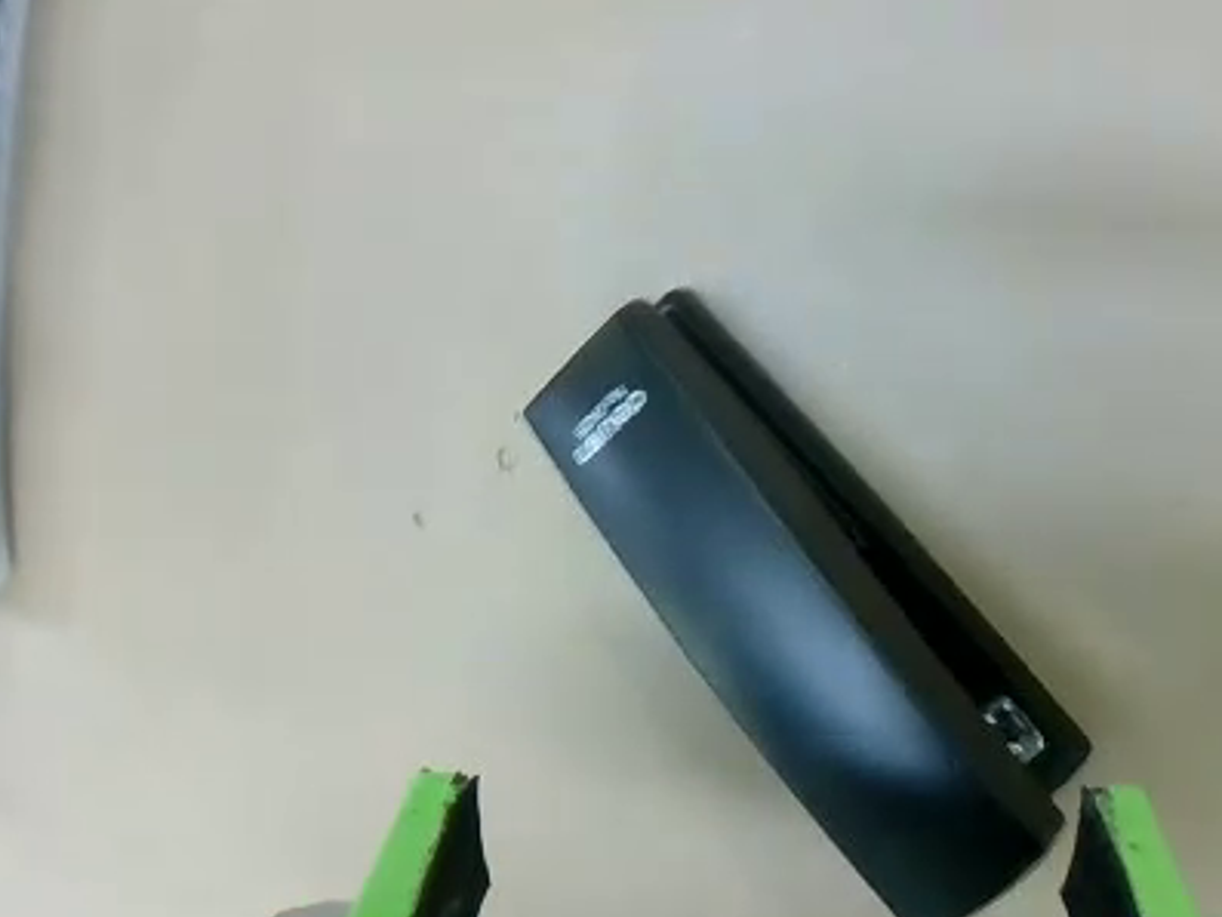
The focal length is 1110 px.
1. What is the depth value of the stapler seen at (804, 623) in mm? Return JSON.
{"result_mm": 164}
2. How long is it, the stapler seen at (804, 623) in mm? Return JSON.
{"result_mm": 109}
